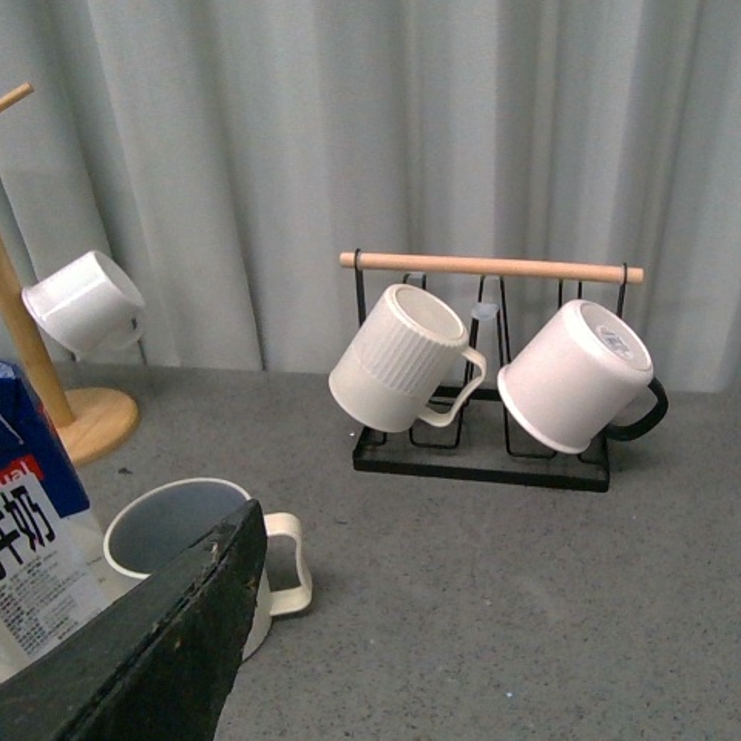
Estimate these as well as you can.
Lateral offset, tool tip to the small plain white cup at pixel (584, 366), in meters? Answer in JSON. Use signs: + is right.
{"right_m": 0.082}
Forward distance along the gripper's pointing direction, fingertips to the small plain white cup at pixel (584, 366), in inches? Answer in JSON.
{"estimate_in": 12.2}
